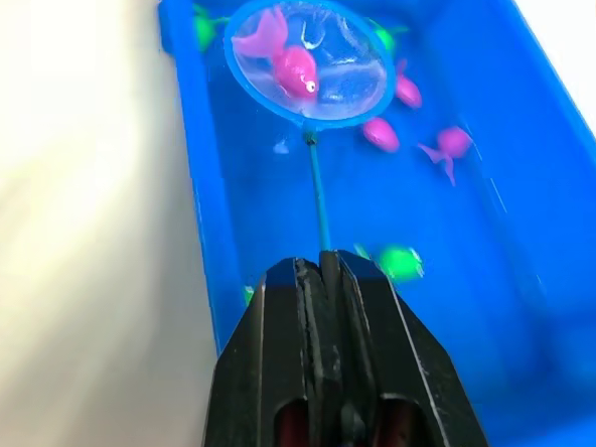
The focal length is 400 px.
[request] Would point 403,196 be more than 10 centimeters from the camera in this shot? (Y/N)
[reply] Y
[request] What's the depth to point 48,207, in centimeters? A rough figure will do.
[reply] 18 centimeters
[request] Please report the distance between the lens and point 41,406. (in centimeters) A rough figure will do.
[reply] 15 centimeters
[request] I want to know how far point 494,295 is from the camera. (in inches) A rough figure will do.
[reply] 8 inches
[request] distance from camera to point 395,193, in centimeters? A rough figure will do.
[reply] 22 centimeters
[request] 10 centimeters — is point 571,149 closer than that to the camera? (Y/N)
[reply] N
